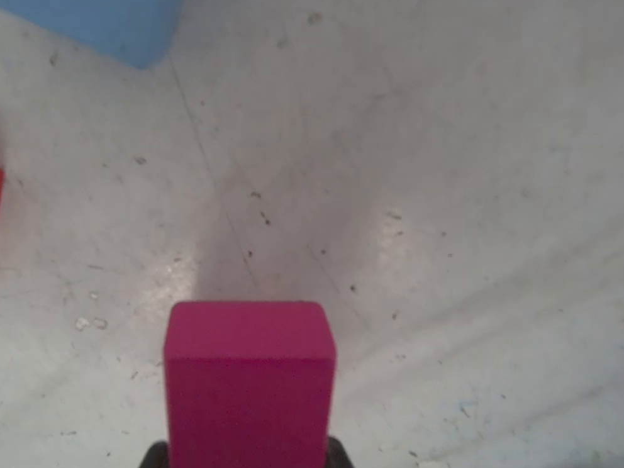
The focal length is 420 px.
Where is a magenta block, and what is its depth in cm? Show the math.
Position in the image: (250, 355)
Endpoints: (170, 445), (325, 445)
Span in pixels = 325 − 170 = 155 px
Physical span ≈ 2.7 cm
Depth = focal length × physical span ÷ span in pixels = 420 × 2.7 ÷ 155 = 7.3 cm
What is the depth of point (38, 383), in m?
0.172
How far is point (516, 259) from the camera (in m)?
0.139
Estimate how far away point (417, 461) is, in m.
0.176
